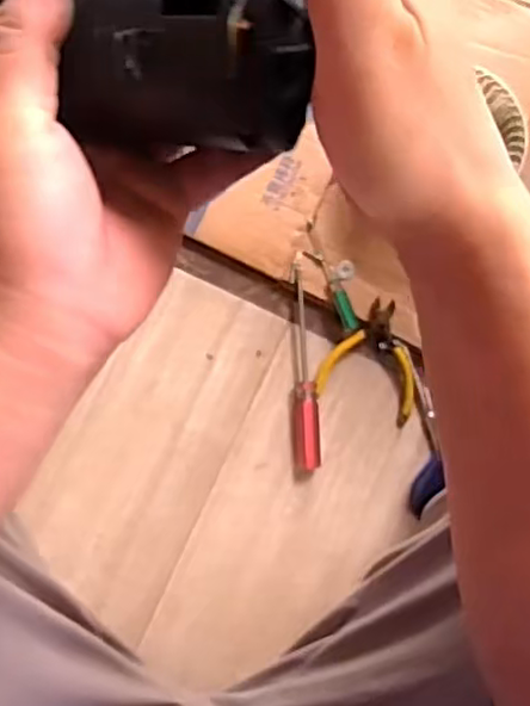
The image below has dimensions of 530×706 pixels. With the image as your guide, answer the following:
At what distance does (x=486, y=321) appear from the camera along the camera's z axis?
0.793ft

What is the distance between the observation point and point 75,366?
0.829 feet

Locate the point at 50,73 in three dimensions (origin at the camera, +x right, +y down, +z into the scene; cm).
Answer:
(-6.6, -8.6, 22.5)

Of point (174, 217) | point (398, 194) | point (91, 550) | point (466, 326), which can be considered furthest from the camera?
point (91, 550)

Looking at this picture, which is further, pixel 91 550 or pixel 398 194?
pixel 91 550

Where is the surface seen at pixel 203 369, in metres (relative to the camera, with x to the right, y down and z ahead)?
(-0.062, 0.015, 0.774)

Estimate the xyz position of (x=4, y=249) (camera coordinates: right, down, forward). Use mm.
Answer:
(-77, -30, 221)

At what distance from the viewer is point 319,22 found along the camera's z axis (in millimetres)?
200

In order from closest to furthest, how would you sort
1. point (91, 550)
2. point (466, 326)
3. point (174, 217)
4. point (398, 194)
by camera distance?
point (398, 194) → point (466, 326) → point (174, 217) → point (91, 550)

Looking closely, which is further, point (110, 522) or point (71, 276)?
point (110, 522)

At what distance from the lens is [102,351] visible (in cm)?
25.5

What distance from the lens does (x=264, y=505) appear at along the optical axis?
2.550 ft

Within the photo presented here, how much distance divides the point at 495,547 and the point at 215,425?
51.5 cm

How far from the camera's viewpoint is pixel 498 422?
25.4 cm

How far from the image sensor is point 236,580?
0.77 metres

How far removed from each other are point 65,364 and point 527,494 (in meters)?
0.15

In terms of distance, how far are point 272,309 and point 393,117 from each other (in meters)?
0.58

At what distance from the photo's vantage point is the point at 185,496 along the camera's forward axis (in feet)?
2.53

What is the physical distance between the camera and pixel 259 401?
77.4 centimetres

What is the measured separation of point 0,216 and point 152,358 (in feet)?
1.85

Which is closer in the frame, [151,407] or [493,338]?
[493,338]

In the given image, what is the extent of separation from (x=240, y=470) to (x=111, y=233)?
546 mm

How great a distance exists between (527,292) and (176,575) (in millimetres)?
603
